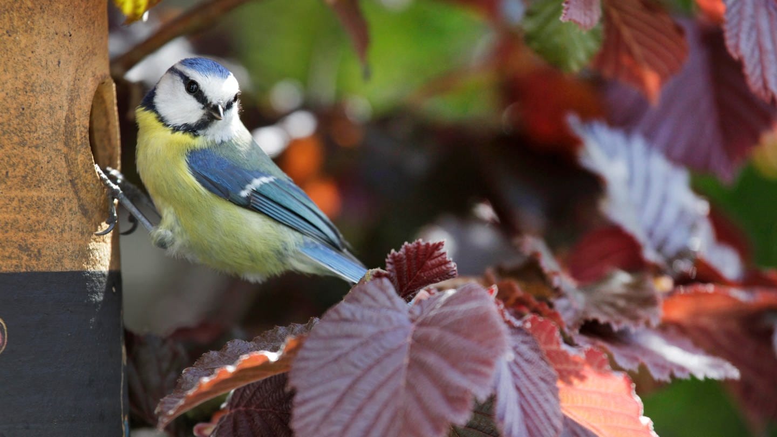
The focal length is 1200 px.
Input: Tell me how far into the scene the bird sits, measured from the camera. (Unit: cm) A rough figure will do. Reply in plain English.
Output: Maybe 46 cm.
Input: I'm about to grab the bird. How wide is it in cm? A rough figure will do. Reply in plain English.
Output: About 6 cm, judging by the image.
